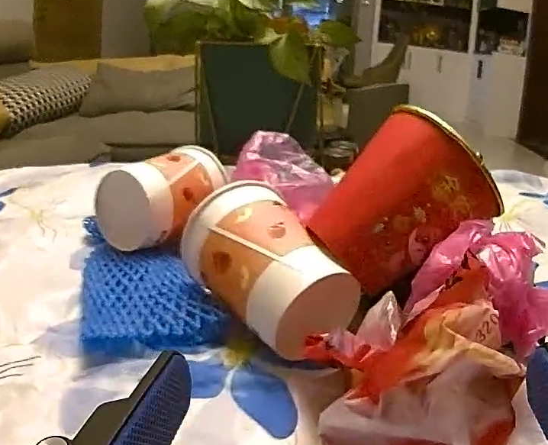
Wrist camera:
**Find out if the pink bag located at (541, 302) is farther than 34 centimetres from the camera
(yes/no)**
no

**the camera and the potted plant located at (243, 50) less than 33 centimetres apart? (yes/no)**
no

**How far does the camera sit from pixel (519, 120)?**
approx. 400.8 centimetres

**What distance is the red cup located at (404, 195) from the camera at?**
approx. 21.3 centimetres

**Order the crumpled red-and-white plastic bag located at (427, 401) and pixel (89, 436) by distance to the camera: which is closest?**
pixel (89, 436)

